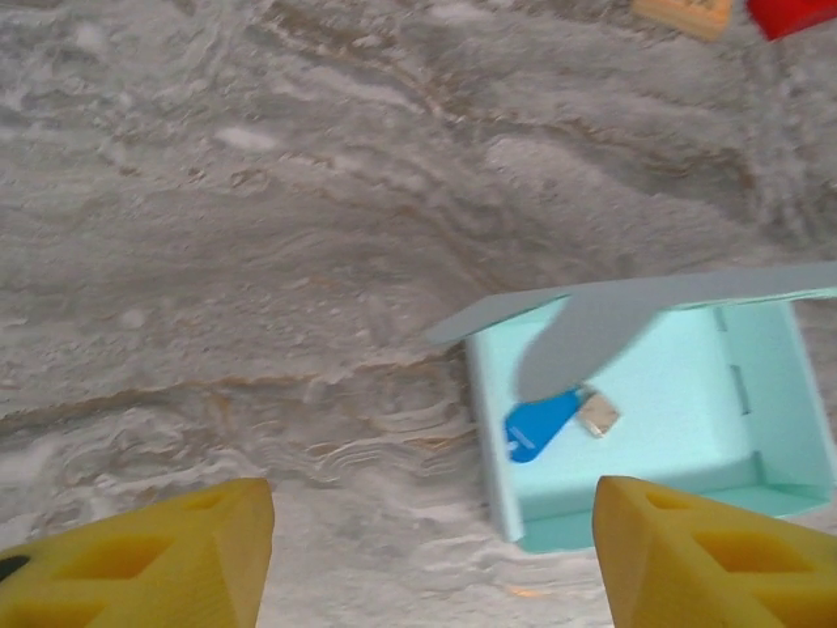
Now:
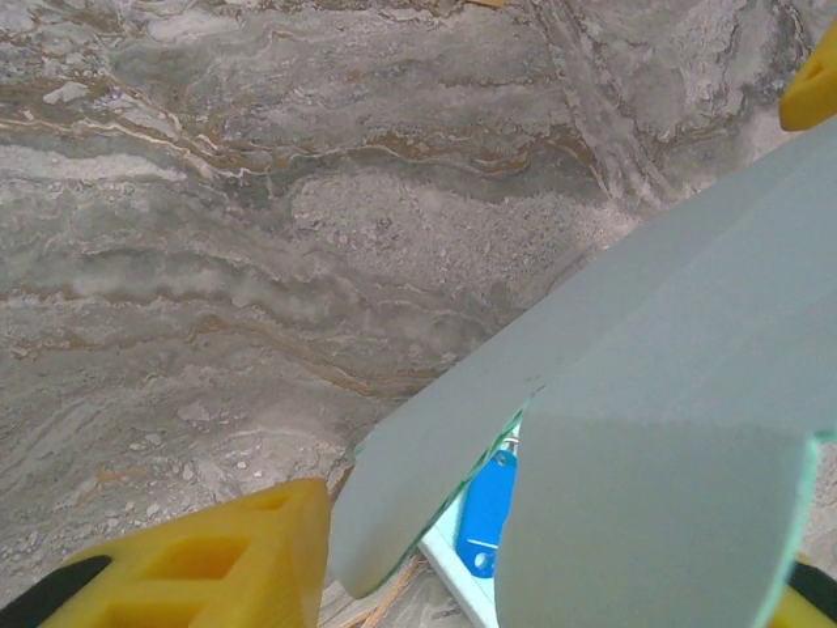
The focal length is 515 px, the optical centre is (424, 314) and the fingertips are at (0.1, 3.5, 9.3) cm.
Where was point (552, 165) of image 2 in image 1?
[710, 180]
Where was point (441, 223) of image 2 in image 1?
[596, 196]
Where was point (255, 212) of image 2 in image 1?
[460, 148]
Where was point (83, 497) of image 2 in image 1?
[299, 287]
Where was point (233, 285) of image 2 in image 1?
[429, 191]
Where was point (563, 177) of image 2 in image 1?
[716, 192]
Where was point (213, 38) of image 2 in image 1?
[472, 24]
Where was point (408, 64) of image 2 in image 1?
[611, 72]
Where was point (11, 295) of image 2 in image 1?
[298, 155]
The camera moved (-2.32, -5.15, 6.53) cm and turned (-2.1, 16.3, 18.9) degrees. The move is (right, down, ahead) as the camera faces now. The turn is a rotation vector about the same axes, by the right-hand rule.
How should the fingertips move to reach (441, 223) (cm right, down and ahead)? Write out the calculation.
Match in image 1: (596, 196)
Lens distortion: small
With the camera's turn undone = (596, 196) rotated by (2.1, -16.3, -18.9) degrees = (399, 157)
Shift in y = 157 - 223 = -66 px
Pixels from centre = 157 - 314 = -157 px
Depth = (focal length * move down - pixels from centre * move ahead) / shift = (515 * (-5.15) - (-157) * 6.53) / (-66) = (-2652.25 - (-1025.21)) / (-66) = -1627.04 / (-66) = 24.7 cm
Right of the camera = (x - centre x) * depth / focal length = (441 - 424) * 24.7 / 515 = 0.8 cm
Down from the camera = (y - centre y) * depth / focal length = (223 - 314) * 24.7 / 515 = -4.4 cm
From the fingertips = (right, down, depth) - fingertips = (0.8, -4.4, 24.7) - (0.1, 3.5, 9.3) = (0.7, -7.9, 15.4) cm
Between the fingers? no
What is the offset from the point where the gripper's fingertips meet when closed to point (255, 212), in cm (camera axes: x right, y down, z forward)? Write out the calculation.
Match in image 1: (460, 148)
Lens distortion: small
With the camera's turn undone = (460, 148) rotated by (2.1, -16.3, -18.9) degrees = (251, 143)
Shift in y = 143 - 212 = -69 px
Pixels from centre = 143 - 314 = -171 px
Depth = (focal length * move down - pixels from centre * move ahead) / shift = (515 * (-5.15) - (-171) * 6.53) / (-69) = (-2652.25 - (-1116.63)) / (-69) = -1535.62 / (-69) = 22.3 cm
Right of the camera = (x - centre x) * depth / focal length = (255 - 424) * 22.3 / 515 = -7.3 cm
Down from the camera = (y - centre y) * depth / focal length = (212 - 314) * 22.3 / 515 = -4.4 cm
From the fingertips = (right, down, depth) - fingertips = (-7.3, -4.4, 22.3) - (0.1, 3.5, 9.3) = (-7.4, -7.9, 13.0) cm
Between the fingers? no
